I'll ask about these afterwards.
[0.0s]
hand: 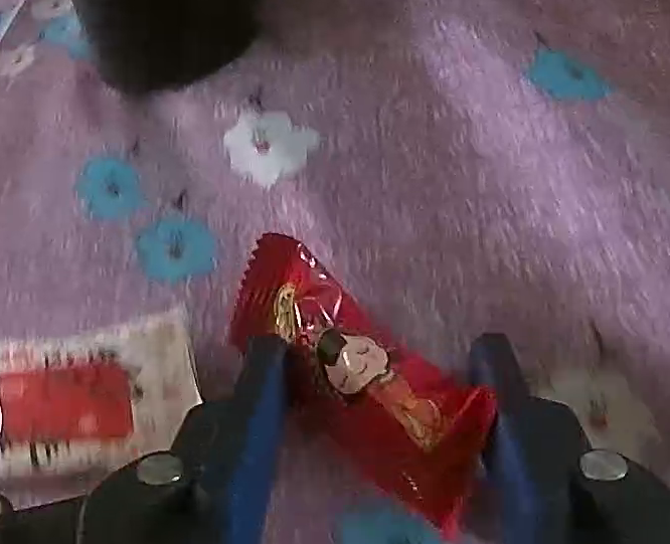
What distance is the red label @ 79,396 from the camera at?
130 mm
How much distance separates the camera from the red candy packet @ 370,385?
108 mm
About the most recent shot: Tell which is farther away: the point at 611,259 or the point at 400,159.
the point at 400,159
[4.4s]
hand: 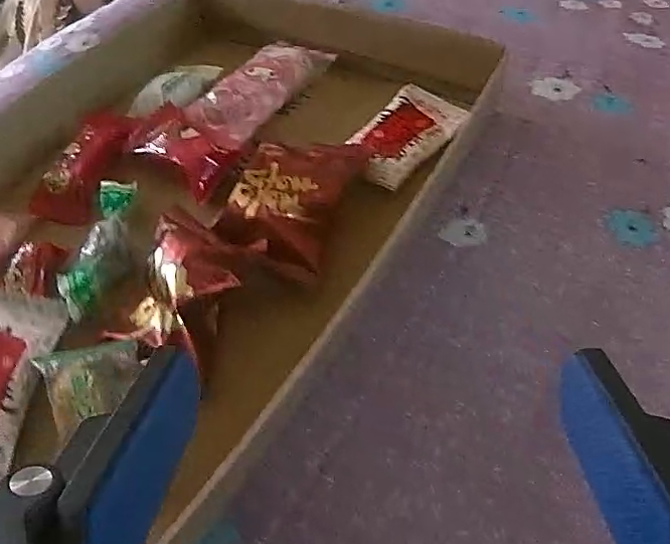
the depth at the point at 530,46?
341 mm
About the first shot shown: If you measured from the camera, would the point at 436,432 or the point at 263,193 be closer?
the point at 436,432
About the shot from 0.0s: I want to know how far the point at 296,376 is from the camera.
118 mm
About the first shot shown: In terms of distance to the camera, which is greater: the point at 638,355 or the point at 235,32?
the point at 235,32
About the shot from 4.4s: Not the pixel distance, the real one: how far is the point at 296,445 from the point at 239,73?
192 mm
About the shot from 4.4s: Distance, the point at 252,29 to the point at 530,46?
167 mm
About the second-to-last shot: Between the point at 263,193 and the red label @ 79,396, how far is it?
68 mm
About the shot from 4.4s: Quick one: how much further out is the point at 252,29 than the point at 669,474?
270 mm
